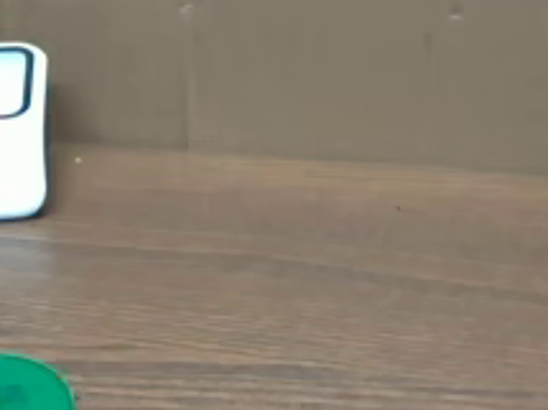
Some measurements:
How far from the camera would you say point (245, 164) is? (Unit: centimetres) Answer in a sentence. The photo places point (245, 164) at a depth of 62.9 centimeters.
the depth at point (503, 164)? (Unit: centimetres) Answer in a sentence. From the lens, point (503, 164) is about 61.9 centimeters away.
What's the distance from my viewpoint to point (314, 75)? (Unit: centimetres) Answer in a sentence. The camera is separated from point (314, 75) by 61.2 centimeters.
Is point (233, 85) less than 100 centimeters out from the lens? Yes
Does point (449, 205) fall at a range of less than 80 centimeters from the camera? Yes
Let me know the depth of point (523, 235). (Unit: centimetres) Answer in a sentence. Along the camera's viewing axis, point (523, 235) is 53.6 centimeters out.
